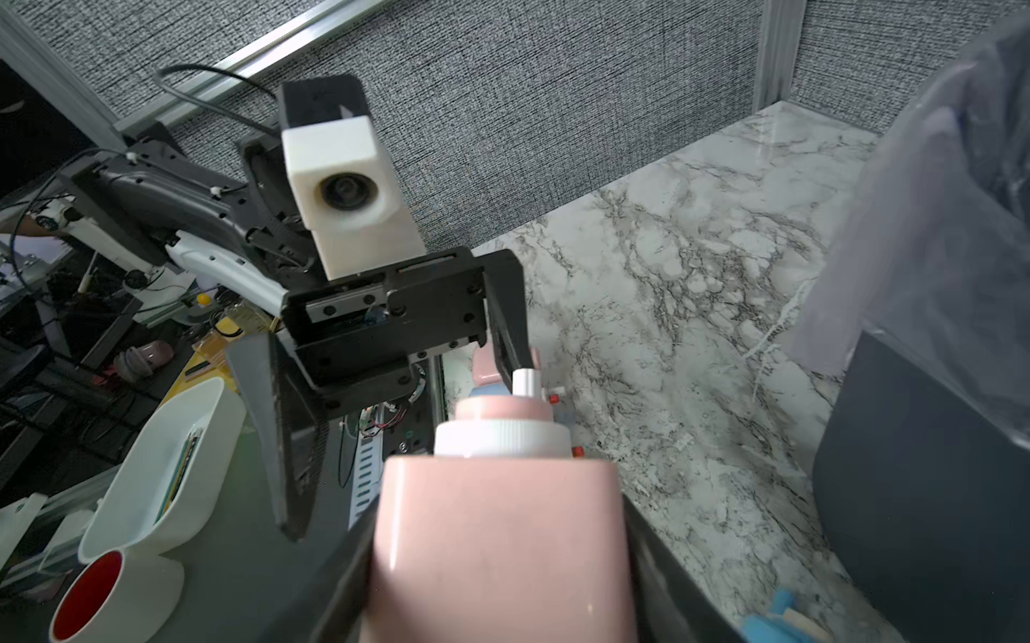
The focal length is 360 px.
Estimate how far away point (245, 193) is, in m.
0.307
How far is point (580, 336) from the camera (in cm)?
49.2
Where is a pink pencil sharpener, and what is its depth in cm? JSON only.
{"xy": [502, 550], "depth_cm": 7.2}
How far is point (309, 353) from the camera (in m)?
0.189
